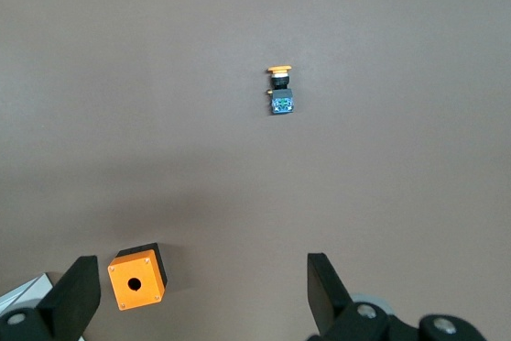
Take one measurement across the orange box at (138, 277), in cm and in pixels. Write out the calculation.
Real span ~ 9.5 cm
Endpoints: (131, 249), (145, 305)
Apparent span = sqrt((145 - 131)**2 + (305 - 249)**2) = 58 px
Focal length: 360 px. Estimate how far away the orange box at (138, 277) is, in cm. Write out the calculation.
Depth = focal length * real span / apparent span = 360 * 9.5 / 58 = 59.0 cm
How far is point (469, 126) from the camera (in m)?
0.607
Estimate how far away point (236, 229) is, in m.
0.629
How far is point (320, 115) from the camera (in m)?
0.608
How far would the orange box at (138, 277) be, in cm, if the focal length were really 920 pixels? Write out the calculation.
Depth = focal length * real span / apparent span = 920 * 9.5 / 58 = 150.7 cm
